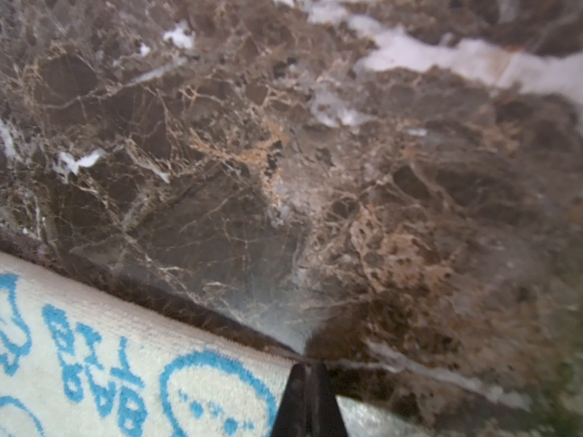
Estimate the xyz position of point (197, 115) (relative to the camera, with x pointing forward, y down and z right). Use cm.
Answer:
(10.2, -3.4, -3.3)

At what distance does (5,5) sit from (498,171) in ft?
0.669

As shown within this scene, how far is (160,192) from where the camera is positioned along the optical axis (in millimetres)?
112

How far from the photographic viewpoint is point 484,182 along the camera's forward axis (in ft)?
0.236

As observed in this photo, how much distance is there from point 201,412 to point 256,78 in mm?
117

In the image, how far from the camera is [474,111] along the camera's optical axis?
7.1 cm

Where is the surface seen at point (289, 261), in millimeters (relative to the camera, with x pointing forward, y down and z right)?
(95, 14, 0)

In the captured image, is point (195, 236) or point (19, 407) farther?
point (19, 407)

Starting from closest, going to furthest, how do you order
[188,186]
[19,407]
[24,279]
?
1. [188,186]
2. [24,279]
3. [19,407]

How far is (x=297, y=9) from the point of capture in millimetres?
84

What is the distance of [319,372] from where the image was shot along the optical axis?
0.085 metres

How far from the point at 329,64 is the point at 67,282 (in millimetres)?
145

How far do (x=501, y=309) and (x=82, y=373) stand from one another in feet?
0.558

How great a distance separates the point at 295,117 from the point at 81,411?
0.532ft

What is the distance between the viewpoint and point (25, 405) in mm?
156

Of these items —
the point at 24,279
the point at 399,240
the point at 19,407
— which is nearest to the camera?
the point at 399,240

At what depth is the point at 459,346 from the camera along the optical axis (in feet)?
0.258

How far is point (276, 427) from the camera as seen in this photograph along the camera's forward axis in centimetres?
6.6

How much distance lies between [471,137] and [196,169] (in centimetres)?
9.0

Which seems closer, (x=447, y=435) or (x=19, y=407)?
(x=447, y=435)

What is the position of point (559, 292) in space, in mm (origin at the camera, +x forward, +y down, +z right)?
(68, 18, 71)

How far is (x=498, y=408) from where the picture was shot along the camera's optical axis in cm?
7.7

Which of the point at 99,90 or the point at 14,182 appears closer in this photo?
the point at 99,90
